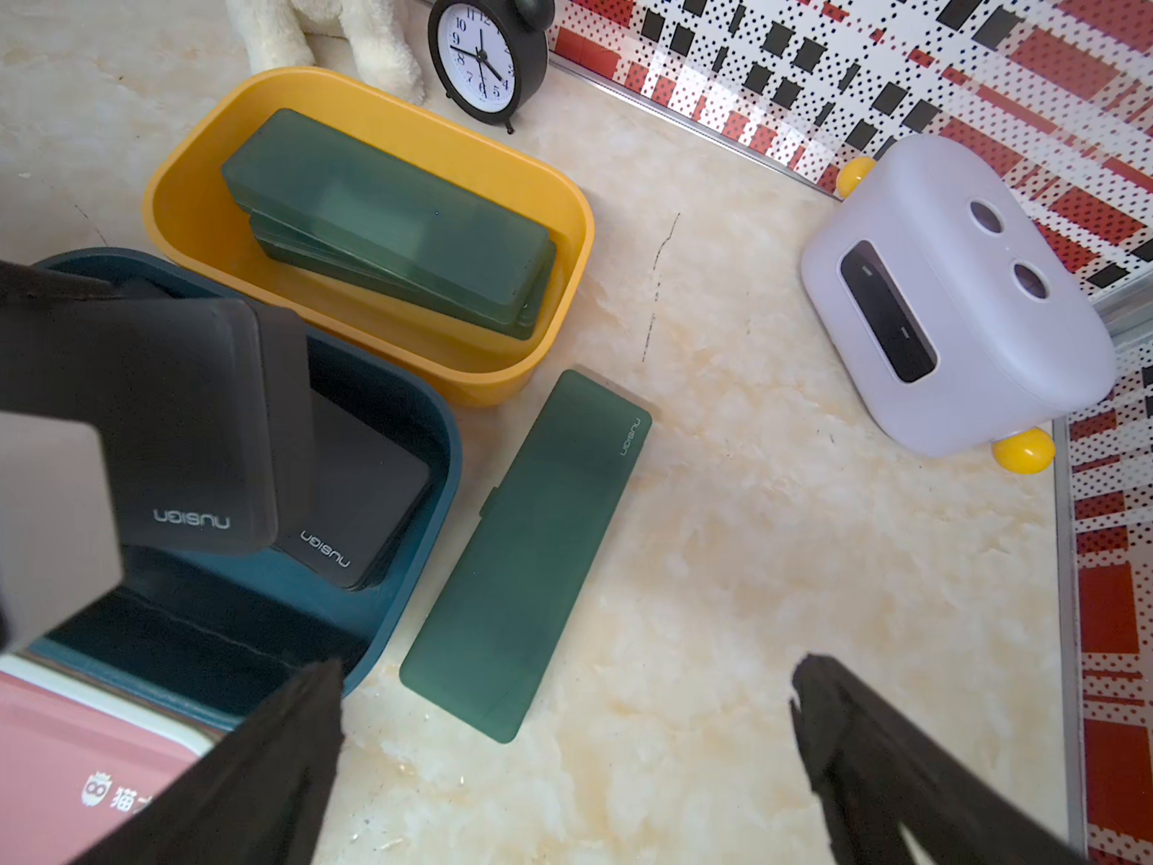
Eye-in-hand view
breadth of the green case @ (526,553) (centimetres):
7.0
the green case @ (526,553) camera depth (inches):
11.1
